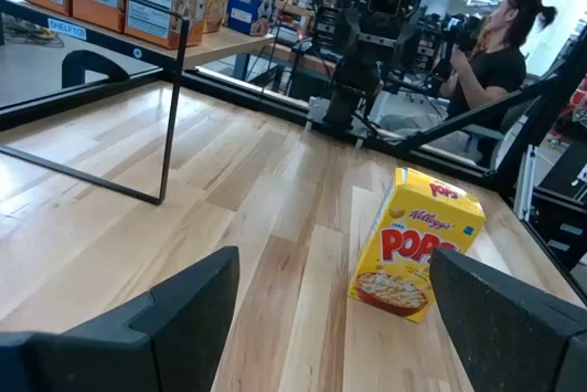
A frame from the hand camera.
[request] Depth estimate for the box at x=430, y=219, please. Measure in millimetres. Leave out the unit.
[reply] 285
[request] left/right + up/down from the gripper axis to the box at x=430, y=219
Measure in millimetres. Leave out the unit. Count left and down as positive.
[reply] [-88, 55]
